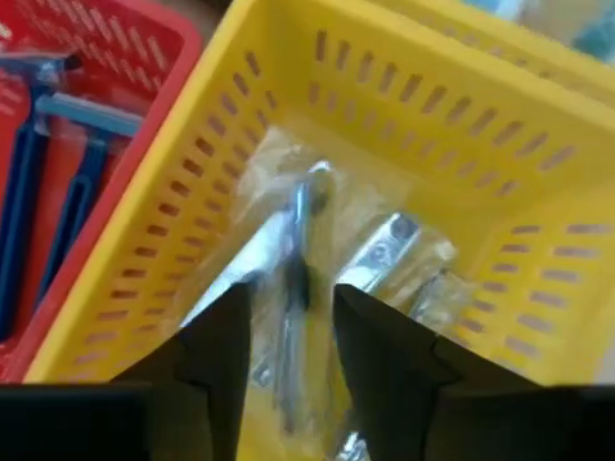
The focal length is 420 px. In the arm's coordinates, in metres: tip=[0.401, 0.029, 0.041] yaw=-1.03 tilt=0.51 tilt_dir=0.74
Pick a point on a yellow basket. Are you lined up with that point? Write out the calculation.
Yellow basket: pixel (529, 166)
Where the gripper would land: (298, 303)
Error right in the image ≈ 0.068 m
Error up in the image ≈ 0.039 m
Image right, in the arm's axes = (cos(yaw), sin(yaw)) = (cos(-1.03), sin(-1.03)) = (0.515, -0.857)
Image up, in the arm's axes = (-sin(yaw), cos(yaw)) = (0.857, 0.515)
Move = error right * image right + error up * image up = 0.068 * (0.515, -0.857) + 0.039 * (0.857, 0.515) = (0.068, -0.038) m
Target = tip + move = (0.401, 0.029) + (0.068, -0.038) = (0.469, -0.009) m
Distance to move = sqrt(0.068^2 + (-0.038)^2) = 0.078 m
Lined up (within 0.02 m)? 0.078 >= 0.02, so no
